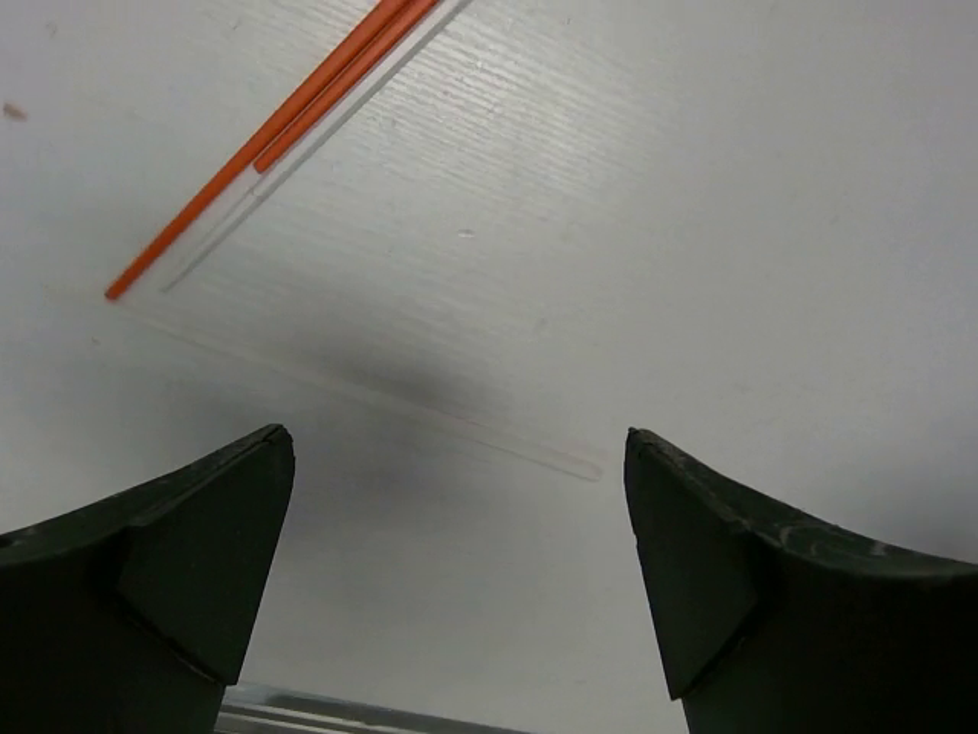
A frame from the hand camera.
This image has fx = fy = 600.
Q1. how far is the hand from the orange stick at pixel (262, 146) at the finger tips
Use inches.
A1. ~5.3 inches

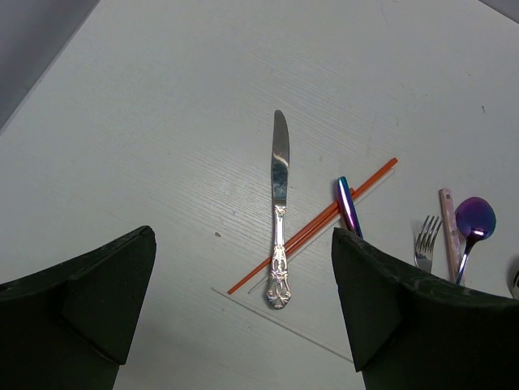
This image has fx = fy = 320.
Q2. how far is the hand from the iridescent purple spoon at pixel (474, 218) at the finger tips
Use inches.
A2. ~14.3 inches

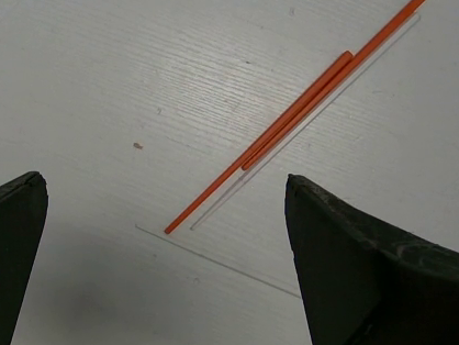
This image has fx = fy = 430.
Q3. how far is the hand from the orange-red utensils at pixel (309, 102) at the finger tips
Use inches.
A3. ~7.9 inches

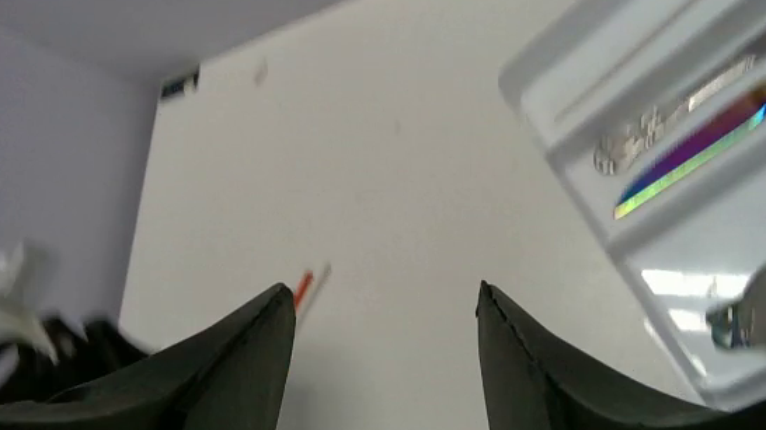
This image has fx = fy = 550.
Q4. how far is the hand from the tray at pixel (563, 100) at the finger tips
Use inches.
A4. ~12.3 inches

